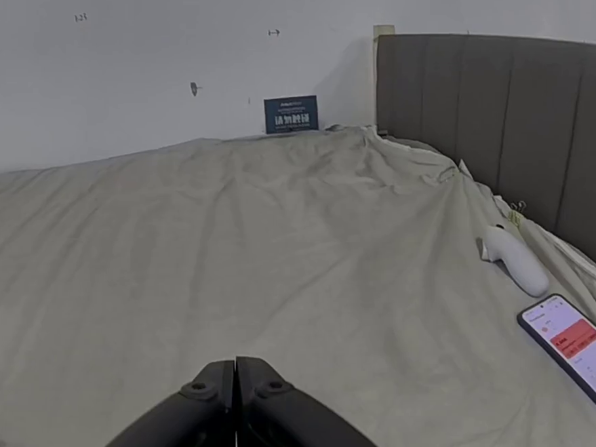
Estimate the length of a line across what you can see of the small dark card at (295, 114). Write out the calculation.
Real size: about 17.1 cm
Endpoints: (266, 117), (316, 112)
Size in the image = sqrt((316 - 266)^2 + (117 - 112)^2) = 50 px
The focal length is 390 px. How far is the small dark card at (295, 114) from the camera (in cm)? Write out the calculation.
Depth = focal length * real size / size in the image = 390 * 17.1 / 50 = 133.4 cm
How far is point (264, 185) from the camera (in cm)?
79.4
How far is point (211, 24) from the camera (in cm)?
112.4
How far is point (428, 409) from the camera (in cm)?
29.2
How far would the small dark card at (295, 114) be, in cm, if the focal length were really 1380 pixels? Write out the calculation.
Depth = focal length * real size / size in the image = 1380 * 17.1 / 50 = 472.0 cm
